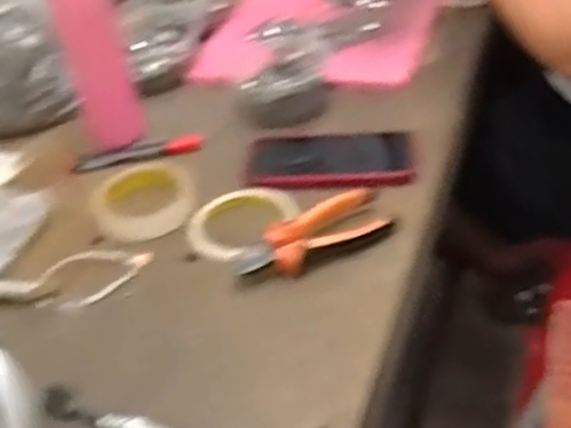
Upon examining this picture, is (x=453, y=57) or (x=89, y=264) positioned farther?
(x=453, y=57)

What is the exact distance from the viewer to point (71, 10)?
815 millimetres

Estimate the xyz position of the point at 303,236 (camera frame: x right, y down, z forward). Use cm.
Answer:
(1.5, 1.9, 70.5)

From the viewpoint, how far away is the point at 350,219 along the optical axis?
2.391ft

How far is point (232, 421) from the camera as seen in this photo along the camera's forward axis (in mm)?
585

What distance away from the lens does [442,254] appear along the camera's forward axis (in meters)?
1.457

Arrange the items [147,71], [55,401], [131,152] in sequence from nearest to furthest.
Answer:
[55,401]
[131,152]
[147,71]

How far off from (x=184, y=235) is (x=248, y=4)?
18.05 inches

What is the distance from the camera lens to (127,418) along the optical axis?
587 mm

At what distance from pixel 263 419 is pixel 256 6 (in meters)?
0.654

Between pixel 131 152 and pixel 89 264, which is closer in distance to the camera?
pixel 89 264

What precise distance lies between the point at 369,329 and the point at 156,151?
329mm

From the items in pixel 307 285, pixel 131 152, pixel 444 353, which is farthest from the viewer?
pixel 444 353

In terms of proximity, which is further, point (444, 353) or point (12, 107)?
point (444, 353)

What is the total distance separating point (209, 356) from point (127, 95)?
1.168ft

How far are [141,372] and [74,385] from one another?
0.167ft

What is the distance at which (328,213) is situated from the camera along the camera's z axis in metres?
0.731

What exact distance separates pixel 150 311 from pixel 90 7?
0.335 meters

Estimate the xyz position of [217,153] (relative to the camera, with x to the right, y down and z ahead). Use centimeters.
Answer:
(-6.8, -6.1, 83.1)

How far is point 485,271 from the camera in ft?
4.806

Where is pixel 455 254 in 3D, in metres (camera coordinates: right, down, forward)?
(0.294, 0.070, 1.449)

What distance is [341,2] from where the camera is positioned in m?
1.065

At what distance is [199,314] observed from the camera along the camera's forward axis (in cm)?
67.4
